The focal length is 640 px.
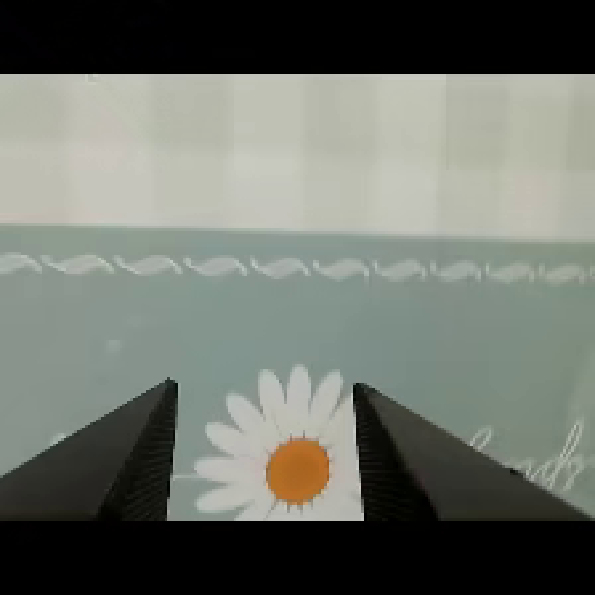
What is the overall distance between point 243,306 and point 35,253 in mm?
108

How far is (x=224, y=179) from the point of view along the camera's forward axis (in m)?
0.33

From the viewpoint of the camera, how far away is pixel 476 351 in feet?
1.25

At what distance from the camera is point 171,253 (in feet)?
1.08

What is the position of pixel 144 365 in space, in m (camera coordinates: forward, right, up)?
(0.336, -0.070, -0.030)

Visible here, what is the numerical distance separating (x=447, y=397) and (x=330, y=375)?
2.96 inches

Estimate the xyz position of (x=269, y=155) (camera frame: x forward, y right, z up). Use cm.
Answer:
(33.2, -0.4, 7.9)

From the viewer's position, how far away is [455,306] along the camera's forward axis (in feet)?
1.22

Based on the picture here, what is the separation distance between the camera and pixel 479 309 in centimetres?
37.7

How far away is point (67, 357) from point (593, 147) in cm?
32.0

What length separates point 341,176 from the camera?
343mm

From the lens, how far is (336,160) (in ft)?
1.12

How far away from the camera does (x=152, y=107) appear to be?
314mm

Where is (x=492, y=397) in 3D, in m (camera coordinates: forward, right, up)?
(0.387, 0.131, -0.054)

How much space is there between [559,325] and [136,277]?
254 mm

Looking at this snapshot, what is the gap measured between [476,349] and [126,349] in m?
0.20

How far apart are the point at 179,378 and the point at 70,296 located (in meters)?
0.07

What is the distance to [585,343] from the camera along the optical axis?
1.304 ft
